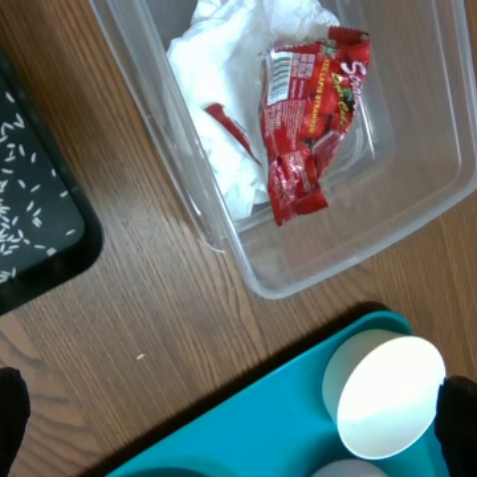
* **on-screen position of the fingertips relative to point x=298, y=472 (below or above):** above
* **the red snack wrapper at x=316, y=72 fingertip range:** 23.1 cm
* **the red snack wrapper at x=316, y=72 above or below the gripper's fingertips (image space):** above
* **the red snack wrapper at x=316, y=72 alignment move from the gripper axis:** 5.2 cm to the right; 4.8 cm up
